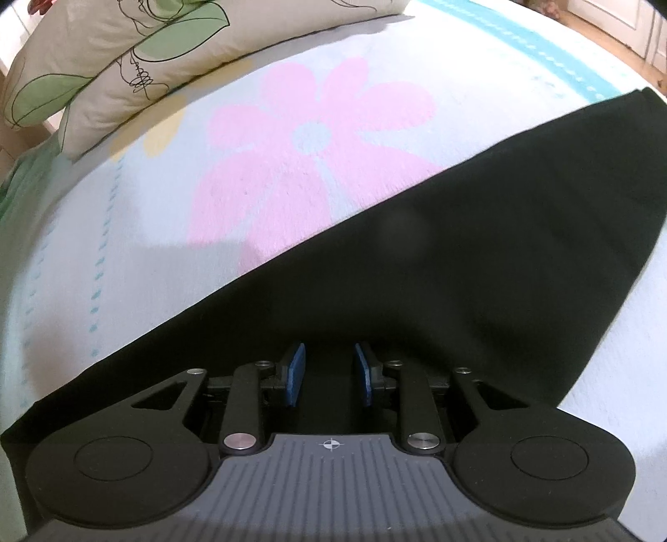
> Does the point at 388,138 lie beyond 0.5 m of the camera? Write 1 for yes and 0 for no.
0
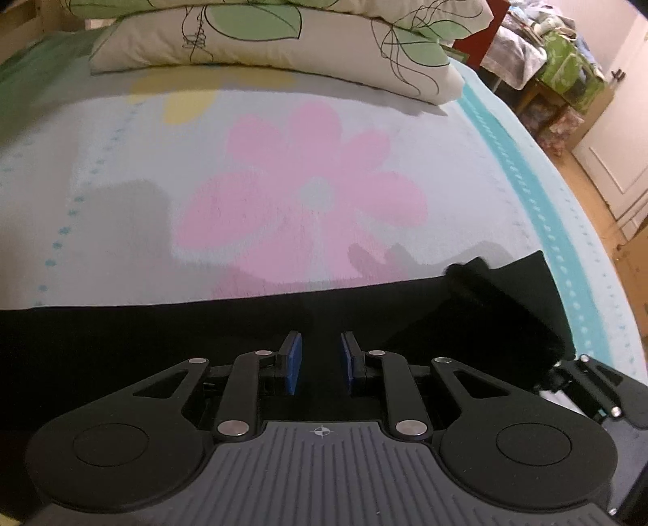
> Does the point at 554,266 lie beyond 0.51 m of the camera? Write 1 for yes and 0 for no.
0
